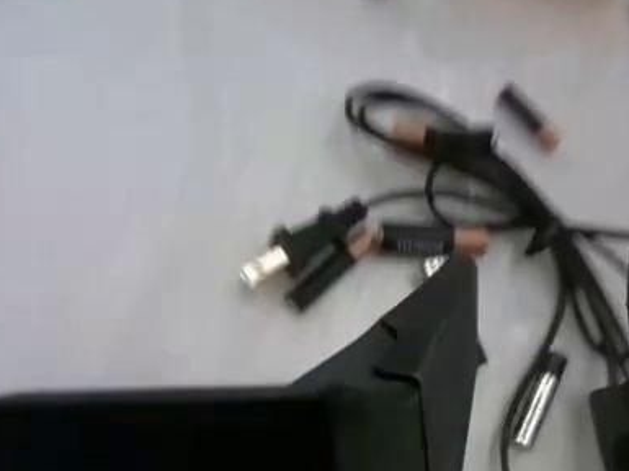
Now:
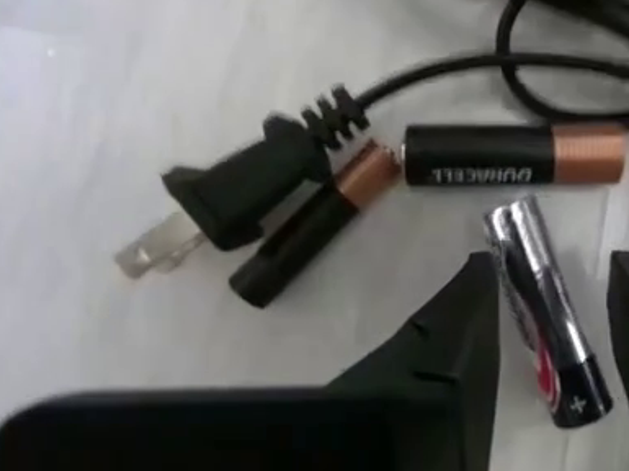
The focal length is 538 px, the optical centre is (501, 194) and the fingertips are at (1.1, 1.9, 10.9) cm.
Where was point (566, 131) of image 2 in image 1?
[459, 228]
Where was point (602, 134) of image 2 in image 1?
[477, 231]
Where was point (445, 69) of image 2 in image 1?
[399, 196]
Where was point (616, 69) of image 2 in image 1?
[481, 201]
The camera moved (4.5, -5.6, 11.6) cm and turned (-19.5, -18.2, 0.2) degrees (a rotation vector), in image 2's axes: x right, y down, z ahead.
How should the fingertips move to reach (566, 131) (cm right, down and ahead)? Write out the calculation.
Match in image 1: (459, 228)
Lens distortion: small
Without the rotation = (459, 228) rotated by (19.5, 18.2, -0.2) degrees = (636, 37)
Parallax in y = 37 - 131 = -94 px
Pixels from centre = 37 - 194 = -157 px
Depth = (focal length × move down - pixels from centre × move ahead) / parallax = (538 × (-5.6) - (-157) × 11.6) / (-94) = (-3012.8 - (-1821.2)) / (-94) = -1191.6 / (-94) = 12.7 cm
Right of the camera = (x - centre x) × depth / focal length = (566 - 501) × 12.7 / 538 = 1.5 cm
Down from the camera = (y - centre y) × depth / focal length = (131 - 194) × 12.7 / 538 = -1.5 cm
Offset = (right, down, depth) - fingertips = (1.5, -1.5, 12.7) - (1.1, 1.9, 10.9) = (0.4, -3.4, 1.8) cm
Is that point where the fingertips would close? no
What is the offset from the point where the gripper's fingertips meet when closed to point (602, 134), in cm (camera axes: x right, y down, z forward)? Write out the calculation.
Match in image 1: (477, 231)
Lens distortion: small
Without the rotation = (477, 231) rotated by (19.5, 18.2, -0.2) degrees = (656, 40)
Parallax in y = 40 - 134 = -94 px
Pixels from centre = 40 - 194 = -154 px
Depth = (focal length × move down - pixels from centre × move ahead) / parallax = (538 × (-5.6) - (-154) × 11.6) / (-94) = (-3012.8 - (-1786.4)) / (-94) = -1226.4 / (-94) = 13.0 cm
Right of the camera = (x - centre x) × depth / focal length = (602 - 501) × 13.0 / 538 = 2.4 cm
Down from the camera = (y - centre y) × depth / focal length = (134 - 194) × 13.0 / 538 = -1.4 cm
Offset = (right, down, depth) - fingertips = (2.4, -1.4, 13.0) - (1.1, 1.9, 10.9) = (1.3, -3.3, 2.1) cm
Is that point where the fingertips would close? no
